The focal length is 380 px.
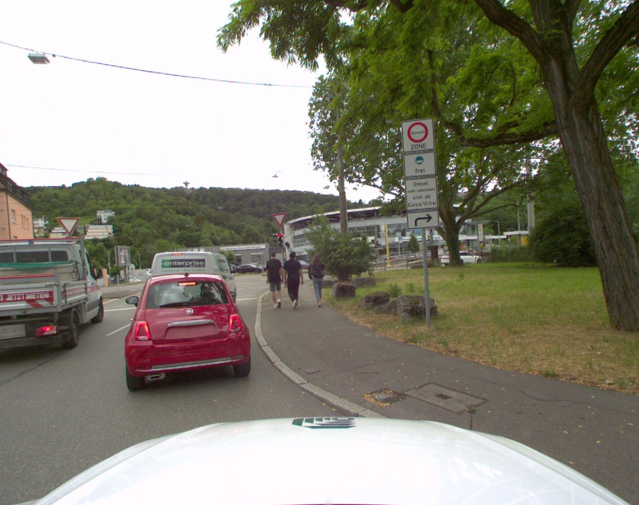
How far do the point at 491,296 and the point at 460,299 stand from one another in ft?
2.84

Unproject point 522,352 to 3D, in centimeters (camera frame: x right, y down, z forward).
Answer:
(281, 137, 524)

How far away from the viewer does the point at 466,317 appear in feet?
24.6

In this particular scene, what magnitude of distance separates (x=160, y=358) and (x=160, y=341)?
0.21 m

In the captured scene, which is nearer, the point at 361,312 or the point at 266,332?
the point at 266,332

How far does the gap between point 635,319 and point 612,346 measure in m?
0.98

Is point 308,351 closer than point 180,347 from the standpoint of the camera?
Yes

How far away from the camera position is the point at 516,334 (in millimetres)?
6187

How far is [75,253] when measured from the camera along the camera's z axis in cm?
918

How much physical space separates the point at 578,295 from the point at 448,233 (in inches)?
667

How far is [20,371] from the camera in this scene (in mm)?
6162

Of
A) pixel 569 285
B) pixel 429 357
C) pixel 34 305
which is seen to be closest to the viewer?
pixel 429 357

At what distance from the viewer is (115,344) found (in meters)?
7.92

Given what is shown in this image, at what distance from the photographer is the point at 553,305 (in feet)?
27.0

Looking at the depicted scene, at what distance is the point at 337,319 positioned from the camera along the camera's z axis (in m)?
9.39

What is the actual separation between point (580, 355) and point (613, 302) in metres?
1.61

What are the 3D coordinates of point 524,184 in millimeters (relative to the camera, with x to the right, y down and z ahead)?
(11595, -3777, 21850)

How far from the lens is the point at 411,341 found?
22.4 ft

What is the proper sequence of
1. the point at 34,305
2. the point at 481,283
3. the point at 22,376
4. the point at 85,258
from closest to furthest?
the point at 22,376, the point at 34,305, the point at 85,258, the point at 481,283

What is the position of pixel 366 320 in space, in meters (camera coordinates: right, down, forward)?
(1.10, 1.59, 8.91)

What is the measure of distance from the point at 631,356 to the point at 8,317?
32.4 ft

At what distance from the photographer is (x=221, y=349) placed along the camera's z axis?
16.1ft

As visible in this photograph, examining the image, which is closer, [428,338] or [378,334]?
[428,338]
